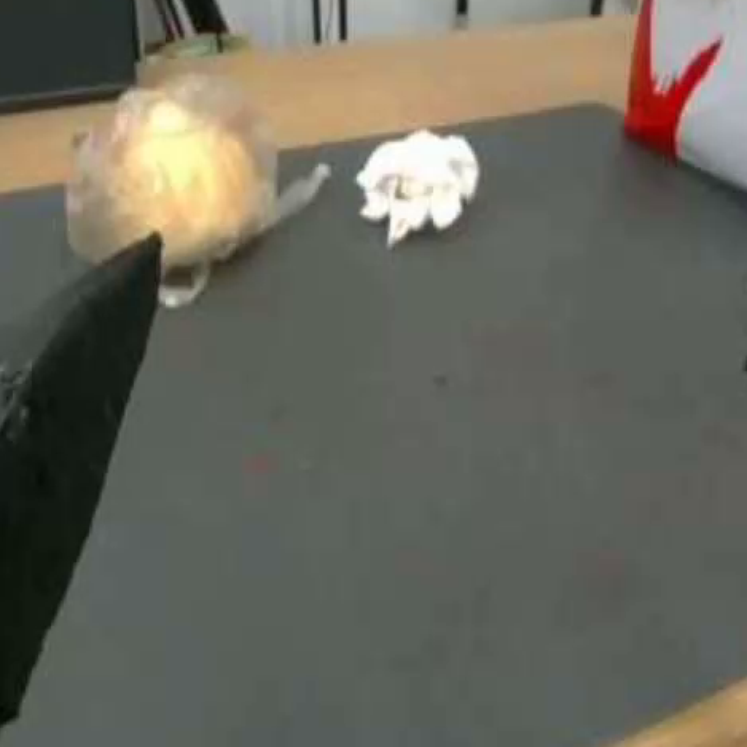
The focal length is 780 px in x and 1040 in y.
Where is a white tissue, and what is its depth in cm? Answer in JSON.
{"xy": [419, 180], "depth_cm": 40.3}
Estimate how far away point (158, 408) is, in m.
0.290
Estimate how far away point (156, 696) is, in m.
0.196
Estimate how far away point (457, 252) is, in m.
0.392
